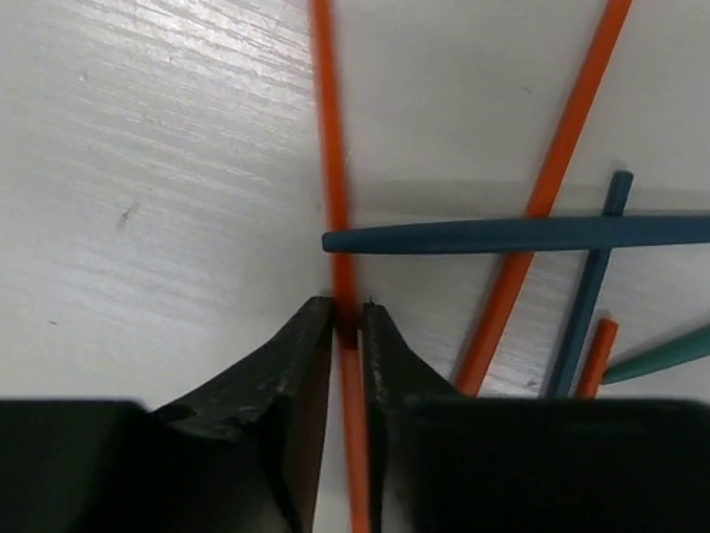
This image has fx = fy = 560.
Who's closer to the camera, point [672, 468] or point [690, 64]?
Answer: Point [672, 468].
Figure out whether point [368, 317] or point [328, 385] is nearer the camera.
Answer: Point [368, 317].
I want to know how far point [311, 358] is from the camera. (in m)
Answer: 0.109 m.
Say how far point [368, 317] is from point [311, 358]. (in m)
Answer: 0.023 m.
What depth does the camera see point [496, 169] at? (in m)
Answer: 0.139 m.
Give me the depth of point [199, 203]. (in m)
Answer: 0.144 m.
